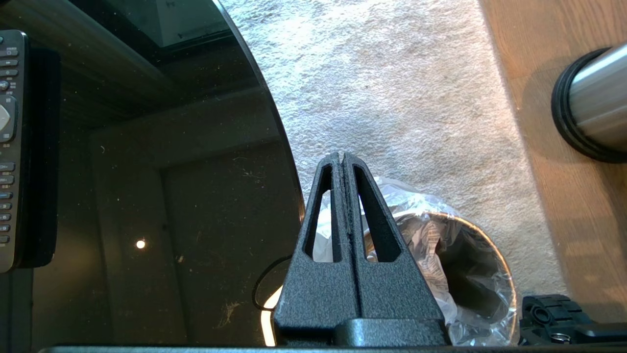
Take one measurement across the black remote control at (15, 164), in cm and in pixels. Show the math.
Physical size ≈ 20.0 cm
Edges: (15, 30), (15, 266)
Size in pixels = 266 - 30 = 236 px
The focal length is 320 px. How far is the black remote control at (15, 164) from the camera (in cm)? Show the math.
Distance from the camera = focal length · physical size / size in pixels = 320 · 20.0 / 236 = 27.1 cm
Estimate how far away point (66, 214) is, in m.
0.275
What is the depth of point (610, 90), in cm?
53.0
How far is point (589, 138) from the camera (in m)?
0.613
